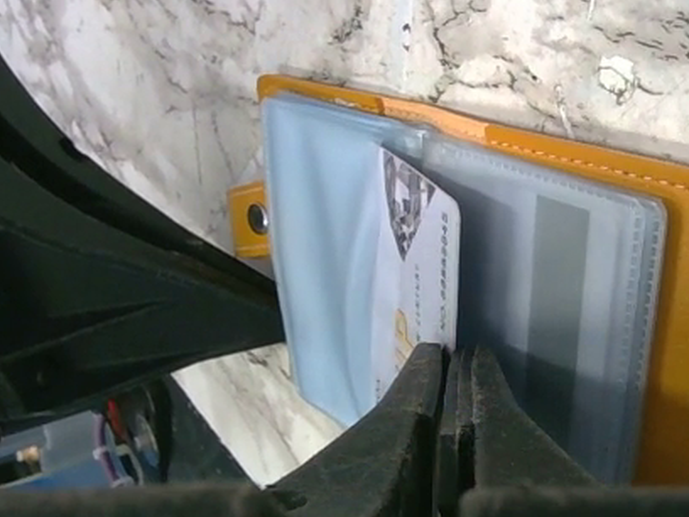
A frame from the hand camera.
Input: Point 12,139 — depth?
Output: 0.215 metres.
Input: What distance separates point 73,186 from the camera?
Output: 0.224 metres.
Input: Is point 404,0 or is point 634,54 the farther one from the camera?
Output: Point 404,0.
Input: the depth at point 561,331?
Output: 0.134 metres.
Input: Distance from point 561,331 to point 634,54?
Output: 0.052 metres.
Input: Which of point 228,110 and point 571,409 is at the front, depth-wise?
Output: Point 571,409.
